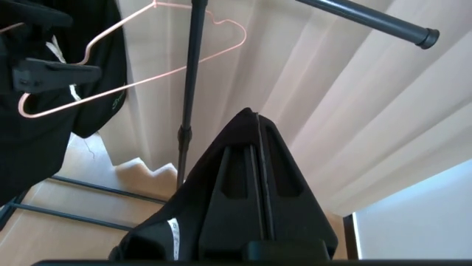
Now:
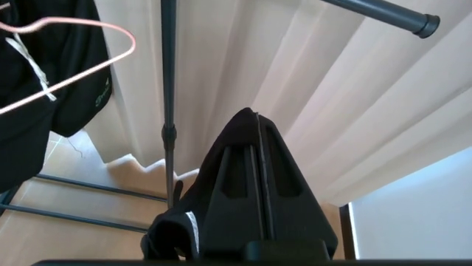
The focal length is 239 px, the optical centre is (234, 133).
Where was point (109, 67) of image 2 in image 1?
[127, 72]
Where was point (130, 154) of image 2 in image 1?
[138, 158]
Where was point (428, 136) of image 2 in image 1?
[432, 145]
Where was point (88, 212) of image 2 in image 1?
[96, 213]
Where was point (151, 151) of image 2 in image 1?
[159, 155]
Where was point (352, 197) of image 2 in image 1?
[357, 207]
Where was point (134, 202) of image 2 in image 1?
[141, 205]
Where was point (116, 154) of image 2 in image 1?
[126, 157]
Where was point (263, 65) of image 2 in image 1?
[274, 73]
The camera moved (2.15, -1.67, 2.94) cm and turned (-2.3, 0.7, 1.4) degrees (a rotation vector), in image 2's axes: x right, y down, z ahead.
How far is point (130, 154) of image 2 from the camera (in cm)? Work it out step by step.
Same point in image 1: (138, 158)
Lens distortion: small
Corrected for the turn = (138, 158) rotated by (2.3, -0.7, -1.4) degrees = (135, 151)
Parallax in x = 135 − 130 = 5 px, too small to triangulate
Estimated depth ≈ 136.5 cm
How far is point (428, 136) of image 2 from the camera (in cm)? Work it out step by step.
Same point in image 1: (432, 145)
Lens distortion: small
Corrected for the turn = (432, 145) rotated by (2.3, -0.7, -1.4) degrees = (427, 131)
Parallax in y = 131 − 136 = -5 px, too small to triangulate
Estimated depth ≈ 81.9 cm
